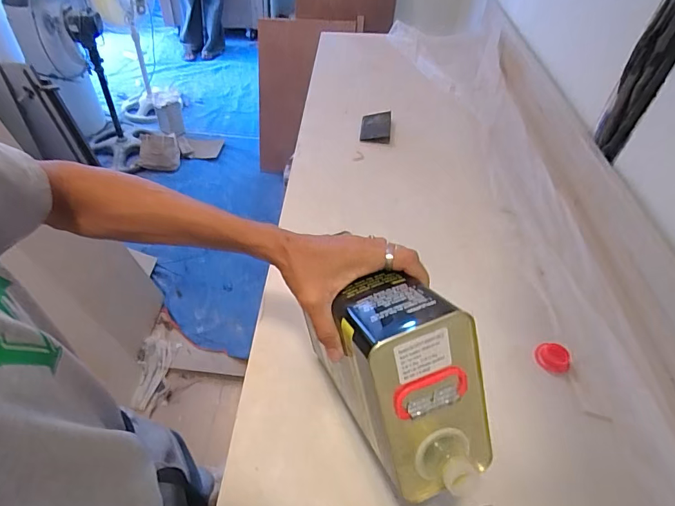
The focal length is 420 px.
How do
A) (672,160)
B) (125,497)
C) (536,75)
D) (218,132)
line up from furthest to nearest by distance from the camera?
(218,132) → (536,75) → (672,160) → (125,497)

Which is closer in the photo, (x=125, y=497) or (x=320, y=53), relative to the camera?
(x=125, y=497)

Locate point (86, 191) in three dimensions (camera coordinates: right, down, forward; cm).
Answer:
(-24.8, -6.1, 39.0)

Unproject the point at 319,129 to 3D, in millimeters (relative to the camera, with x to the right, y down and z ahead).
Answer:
(-47, -295, 1009)

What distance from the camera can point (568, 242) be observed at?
2.510ft

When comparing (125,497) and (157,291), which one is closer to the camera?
(125,497)

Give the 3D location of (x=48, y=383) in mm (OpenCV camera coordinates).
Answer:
(-184, 83, 248)

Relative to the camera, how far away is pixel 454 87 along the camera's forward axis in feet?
3.94

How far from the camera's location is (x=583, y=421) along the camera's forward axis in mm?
563

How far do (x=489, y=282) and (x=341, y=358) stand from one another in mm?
410

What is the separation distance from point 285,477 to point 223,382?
1.07 meters

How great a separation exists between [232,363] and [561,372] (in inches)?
45.84

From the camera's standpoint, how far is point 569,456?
538 mm

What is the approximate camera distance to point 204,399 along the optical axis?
1.41 metres

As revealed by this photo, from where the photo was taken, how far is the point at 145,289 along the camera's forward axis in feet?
5.34

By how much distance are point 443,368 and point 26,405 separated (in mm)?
285

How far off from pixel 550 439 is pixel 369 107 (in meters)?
0.83

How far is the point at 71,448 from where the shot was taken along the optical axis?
0.849 ft

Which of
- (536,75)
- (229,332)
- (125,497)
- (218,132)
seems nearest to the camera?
(125,497)

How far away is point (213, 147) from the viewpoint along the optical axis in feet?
8.09

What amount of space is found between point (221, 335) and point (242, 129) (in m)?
1.67

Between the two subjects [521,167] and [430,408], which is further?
[521,167]

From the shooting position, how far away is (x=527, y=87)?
140.3 cm
